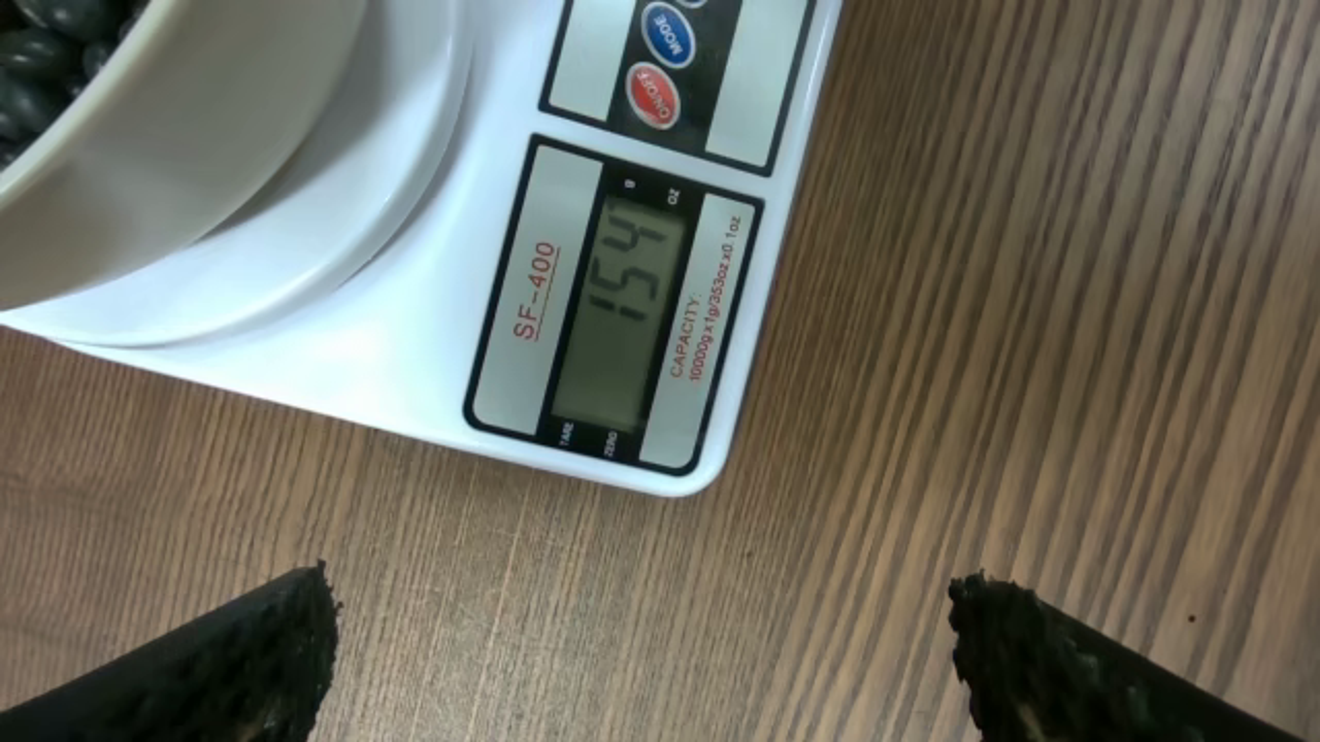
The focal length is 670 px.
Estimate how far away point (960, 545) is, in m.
0.175
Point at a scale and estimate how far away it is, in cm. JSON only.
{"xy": [483, 281], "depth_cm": 15.0}
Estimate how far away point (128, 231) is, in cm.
8.6
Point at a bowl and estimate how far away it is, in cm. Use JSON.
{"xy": [190, 120], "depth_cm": 8.1}
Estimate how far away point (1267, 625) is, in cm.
17.7
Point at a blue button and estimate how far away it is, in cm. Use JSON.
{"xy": [667, 29], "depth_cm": 15.2}
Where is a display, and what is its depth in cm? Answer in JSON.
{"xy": [621, 316], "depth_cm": 15.4}
